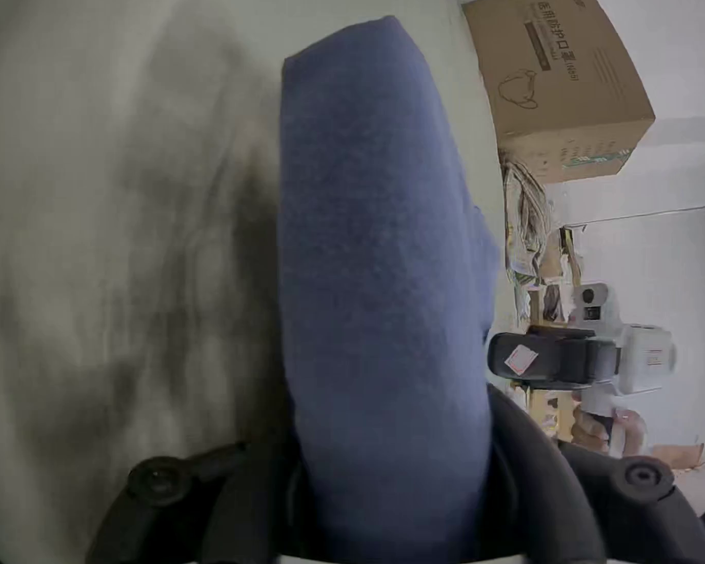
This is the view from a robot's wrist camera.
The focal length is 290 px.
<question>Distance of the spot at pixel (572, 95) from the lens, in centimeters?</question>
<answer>51.3 cm.</answer>
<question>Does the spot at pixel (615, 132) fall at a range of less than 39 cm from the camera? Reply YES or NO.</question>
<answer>NO.</answer>
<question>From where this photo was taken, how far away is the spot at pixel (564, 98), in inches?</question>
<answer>20.8 in.</answer>
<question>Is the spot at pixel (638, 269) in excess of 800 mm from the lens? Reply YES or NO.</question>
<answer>YES.</answer>
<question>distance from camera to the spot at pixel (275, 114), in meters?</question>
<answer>0.084 m.</answer>
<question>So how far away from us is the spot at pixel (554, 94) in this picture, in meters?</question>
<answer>0.543 m.</answer>
